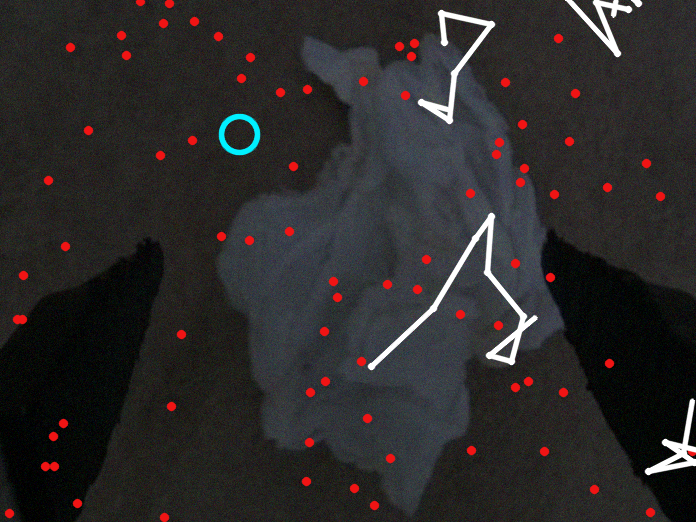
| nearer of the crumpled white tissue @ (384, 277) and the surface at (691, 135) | The crumpled white tissue @ (384, 277) |
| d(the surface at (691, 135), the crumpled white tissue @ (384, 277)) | 4.4 inches |
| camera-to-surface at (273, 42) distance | 6.0 inches |
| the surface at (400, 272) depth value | 5.3 inches |
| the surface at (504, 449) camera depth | 6.2 inches |
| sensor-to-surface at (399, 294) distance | 5.3 inches |
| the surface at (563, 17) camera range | 6.3 inches |
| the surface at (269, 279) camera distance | 5.6 inches |
